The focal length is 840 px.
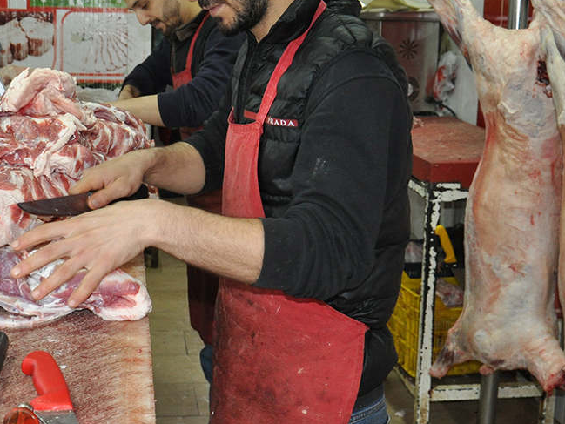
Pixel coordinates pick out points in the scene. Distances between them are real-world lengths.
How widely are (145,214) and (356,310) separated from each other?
2.00ft

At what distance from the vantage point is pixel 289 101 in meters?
1.78

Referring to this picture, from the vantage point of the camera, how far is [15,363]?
1535 millimetres

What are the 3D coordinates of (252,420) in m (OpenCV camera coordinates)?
(-0.07, 0.48, 1.95)

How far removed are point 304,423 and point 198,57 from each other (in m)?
2.27

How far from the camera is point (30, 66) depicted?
19.4ft

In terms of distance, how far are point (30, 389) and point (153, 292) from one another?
427cm

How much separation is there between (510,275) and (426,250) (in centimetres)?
61

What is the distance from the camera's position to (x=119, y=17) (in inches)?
228

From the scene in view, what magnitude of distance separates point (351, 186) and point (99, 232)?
466 mm

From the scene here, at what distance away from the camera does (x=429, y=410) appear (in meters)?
4.00

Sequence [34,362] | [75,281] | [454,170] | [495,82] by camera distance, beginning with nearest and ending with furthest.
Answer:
[34,362] < [75,281] < [495,82] < [454,170]

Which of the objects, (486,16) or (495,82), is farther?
(486,16)

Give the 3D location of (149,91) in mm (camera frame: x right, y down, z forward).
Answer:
(-739, -666, 4624)

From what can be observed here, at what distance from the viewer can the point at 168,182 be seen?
7.38 feet

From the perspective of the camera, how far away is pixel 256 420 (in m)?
1.95

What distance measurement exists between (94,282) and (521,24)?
2.40m

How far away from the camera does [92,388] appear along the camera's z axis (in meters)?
1.46

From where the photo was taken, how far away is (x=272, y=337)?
6.25 ft

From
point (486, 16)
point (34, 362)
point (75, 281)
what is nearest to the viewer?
point (34, 362)

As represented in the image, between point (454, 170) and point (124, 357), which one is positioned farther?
point (454, 170)

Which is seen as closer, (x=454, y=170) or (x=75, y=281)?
(x=75, y=281)

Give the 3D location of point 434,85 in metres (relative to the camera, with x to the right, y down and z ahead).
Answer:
(0.84, -0.70, 4.69)
